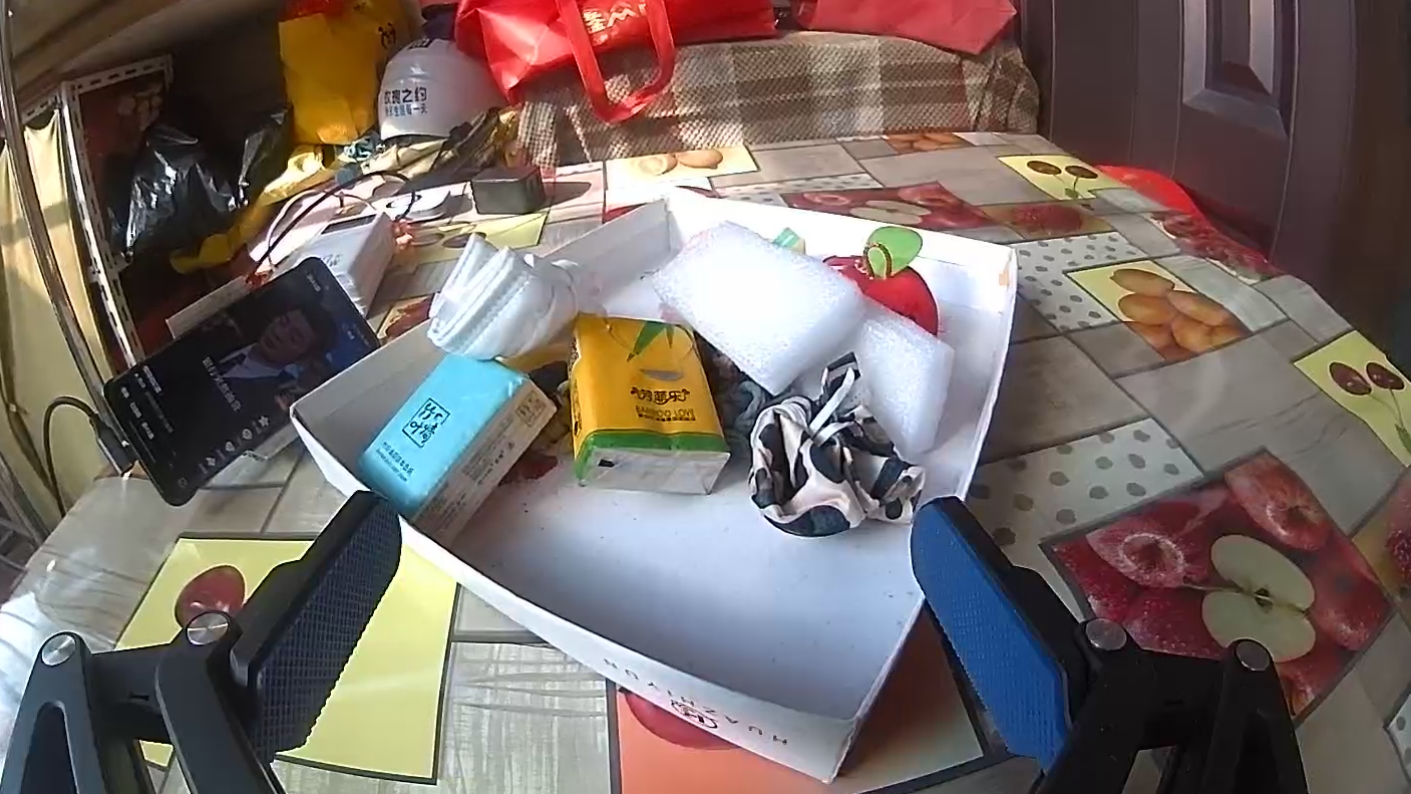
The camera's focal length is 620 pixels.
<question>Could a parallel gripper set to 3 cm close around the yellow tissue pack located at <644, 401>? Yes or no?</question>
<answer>No</answer>
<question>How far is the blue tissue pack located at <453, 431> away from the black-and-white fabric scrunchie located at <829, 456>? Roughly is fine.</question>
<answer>Straight line: 14 cm.</answer>
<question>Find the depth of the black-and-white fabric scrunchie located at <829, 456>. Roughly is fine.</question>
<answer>Close to 21 cm.</answer>
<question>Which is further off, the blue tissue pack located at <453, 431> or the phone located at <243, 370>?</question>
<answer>The farther one is the phone.</answer>
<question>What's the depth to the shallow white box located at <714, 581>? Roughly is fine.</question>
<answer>It's 20 cm away.</answer>
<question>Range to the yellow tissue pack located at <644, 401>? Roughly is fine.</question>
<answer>Depth: 23 cm.</answer>
